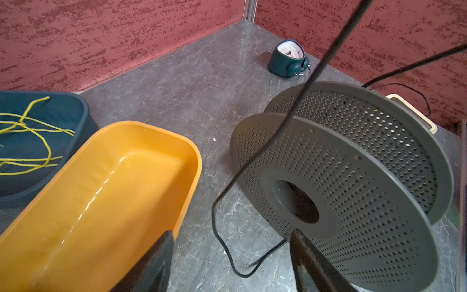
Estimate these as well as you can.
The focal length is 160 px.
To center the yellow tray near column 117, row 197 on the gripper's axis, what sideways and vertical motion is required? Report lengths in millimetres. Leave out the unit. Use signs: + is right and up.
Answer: (-173, -93)
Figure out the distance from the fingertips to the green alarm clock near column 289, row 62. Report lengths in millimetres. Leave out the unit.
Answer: 435
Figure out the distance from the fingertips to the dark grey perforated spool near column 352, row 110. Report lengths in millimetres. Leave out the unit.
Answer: 145
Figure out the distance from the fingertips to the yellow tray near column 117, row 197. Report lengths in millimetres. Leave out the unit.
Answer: 237
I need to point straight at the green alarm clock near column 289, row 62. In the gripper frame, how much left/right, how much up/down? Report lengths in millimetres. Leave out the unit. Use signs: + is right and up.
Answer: (154, 76)
